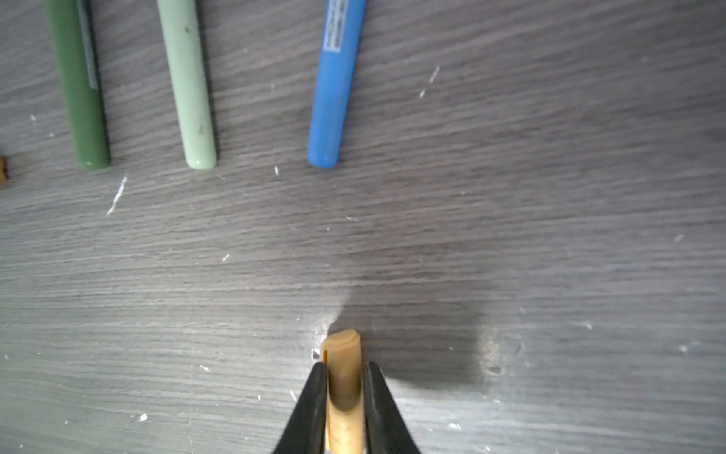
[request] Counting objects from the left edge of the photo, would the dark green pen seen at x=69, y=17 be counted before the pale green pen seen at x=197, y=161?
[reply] yes
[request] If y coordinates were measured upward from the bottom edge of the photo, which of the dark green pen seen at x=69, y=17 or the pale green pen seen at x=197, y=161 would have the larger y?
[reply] the dark green pen
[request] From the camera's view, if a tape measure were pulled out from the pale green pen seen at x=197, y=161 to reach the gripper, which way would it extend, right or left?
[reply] right
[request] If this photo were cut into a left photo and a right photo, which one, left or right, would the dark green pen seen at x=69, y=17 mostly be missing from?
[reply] right
